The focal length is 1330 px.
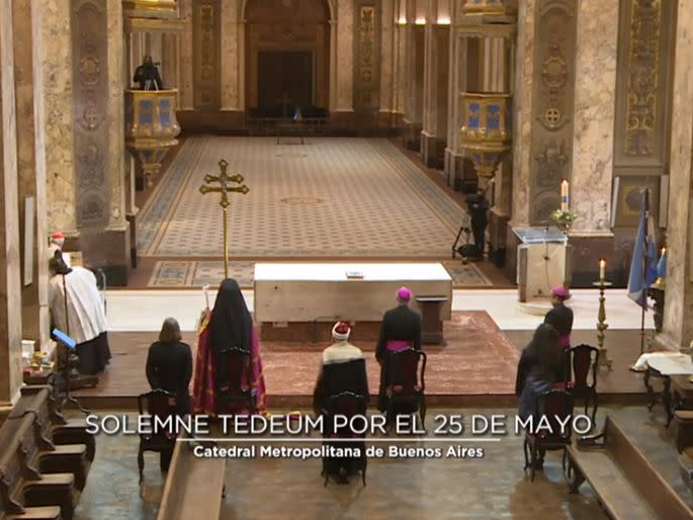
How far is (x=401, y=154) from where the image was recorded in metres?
30.3

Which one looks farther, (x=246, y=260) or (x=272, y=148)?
(x=272, y=148)

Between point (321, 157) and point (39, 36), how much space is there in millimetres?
18214

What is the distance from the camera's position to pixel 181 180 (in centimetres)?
2517

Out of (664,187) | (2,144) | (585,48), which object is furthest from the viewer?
(585,48)

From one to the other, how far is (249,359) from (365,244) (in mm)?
8806

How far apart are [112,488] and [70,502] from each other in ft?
3.39

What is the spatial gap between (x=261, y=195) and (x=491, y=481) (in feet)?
45.9

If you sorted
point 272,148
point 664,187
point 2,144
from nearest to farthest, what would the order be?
point 2,144, point 664,187, point 272,148

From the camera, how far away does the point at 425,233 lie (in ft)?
65.2

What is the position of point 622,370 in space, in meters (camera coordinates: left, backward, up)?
(-2.60, -12.55, -1.04)

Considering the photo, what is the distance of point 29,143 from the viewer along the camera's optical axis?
11.1 meters

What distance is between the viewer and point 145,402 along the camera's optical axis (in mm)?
11574

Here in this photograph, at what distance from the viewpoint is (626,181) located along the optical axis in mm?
16417

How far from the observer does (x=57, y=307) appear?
38.5ft

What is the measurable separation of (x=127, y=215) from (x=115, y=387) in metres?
5.83

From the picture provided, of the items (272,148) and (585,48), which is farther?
(272,148)

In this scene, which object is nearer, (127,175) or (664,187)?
(664,187)

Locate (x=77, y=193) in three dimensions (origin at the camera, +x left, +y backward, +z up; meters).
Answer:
(3.14, -15.52, 0.77)

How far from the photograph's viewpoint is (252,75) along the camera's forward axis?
35879mm

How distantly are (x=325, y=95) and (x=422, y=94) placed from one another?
17.2 feet

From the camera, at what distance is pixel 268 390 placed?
11797 millimetres

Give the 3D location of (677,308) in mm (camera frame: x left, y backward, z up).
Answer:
(-3030, -12232, -440)
